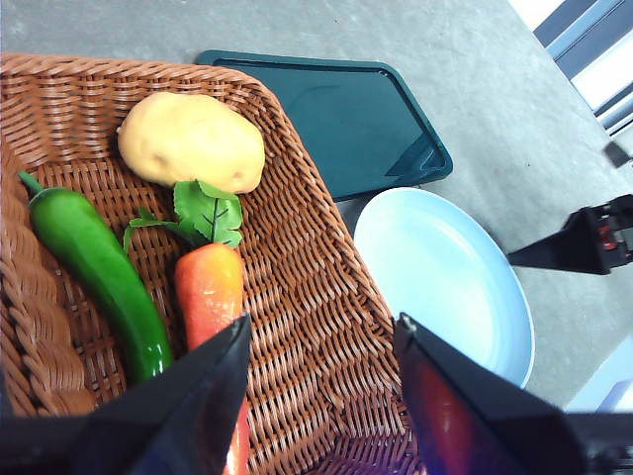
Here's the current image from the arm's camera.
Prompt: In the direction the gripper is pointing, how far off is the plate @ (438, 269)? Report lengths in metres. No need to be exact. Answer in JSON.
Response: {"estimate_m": 0.29}

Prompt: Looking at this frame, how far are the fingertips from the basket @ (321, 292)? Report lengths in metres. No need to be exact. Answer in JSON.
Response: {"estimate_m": 0.18}

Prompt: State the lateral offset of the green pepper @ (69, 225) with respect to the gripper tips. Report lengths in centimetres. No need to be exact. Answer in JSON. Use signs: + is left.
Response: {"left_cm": 13}

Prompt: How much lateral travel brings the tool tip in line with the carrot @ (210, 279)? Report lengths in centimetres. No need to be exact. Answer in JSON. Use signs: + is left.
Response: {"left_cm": 6}

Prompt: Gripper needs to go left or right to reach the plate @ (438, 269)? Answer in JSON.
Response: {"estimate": "right"}

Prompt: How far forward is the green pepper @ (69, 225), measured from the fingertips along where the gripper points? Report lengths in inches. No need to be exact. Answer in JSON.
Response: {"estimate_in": 5}

